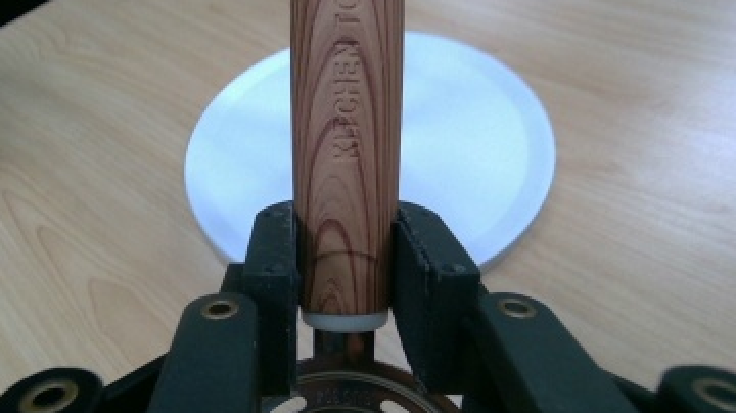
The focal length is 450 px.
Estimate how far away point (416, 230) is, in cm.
9.0
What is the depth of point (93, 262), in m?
0.243
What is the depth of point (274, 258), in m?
0.079
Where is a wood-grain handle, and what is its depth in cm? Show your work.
Pixel: (346, 144)
Edges: (293, 157), (397, 157)
Apparent size = 397 - 293 = 104 px
Real size ≈ 2.2 cm
Depth = focal length * real size / apparent size = 450 * 2.2 / 104 = 9.5 cm
